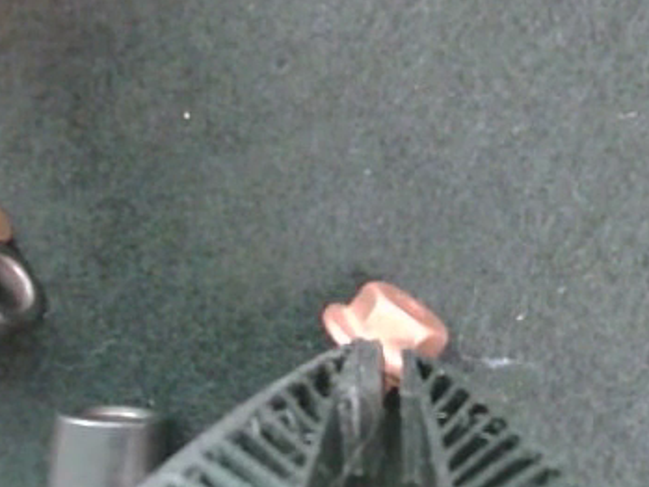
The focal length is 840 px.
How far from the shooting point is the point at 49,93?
16.9cm

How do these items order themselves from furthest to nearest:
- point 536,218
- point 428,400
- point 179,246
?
point 179,246
point 536,218
point 428,400

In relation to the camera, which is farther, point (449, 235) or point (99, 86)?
point (99, 86)

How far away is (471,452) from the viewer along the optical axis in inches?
4.11

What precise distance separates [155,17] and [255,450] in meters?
0.092

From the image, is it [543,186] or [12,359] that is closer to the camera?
[543,186]

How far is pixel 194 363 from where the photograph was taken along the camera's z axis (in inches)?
6.06

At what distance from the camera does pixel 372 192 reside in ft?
0.480

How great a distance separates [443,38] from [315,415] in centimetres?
7.0

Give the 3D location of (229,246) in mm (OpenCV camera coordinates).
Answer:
(-17, 1, 154)

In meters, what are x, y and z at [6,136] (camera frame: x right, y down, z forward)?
(-0.060, -0.021, 0.171)

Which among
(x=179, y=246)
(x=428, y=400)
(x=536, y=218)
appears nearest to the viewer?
(x=428, y=400)

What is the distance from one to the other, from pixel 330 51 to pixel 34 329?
7.5 cm

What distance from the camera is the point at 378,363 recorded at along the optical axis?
0.124 metres

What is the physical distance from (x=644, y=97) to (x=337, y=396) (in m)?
0.070

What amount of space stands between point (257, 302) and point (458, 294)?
0.036 m

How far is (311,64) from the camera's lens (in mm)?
152

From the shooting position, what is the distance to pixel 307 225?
0.150 metres

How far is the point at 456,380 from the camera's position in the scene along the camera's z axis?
11.6 centimetres

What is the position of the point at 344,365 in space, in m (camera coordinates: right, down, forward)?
(0.003, 0.018, 0.122)

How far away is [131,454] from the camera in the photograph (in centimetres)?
14.8

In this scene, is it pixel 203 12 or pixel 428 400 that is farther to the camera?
pixel 203 12

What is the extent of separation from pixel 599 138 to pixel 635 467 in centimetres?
5.4
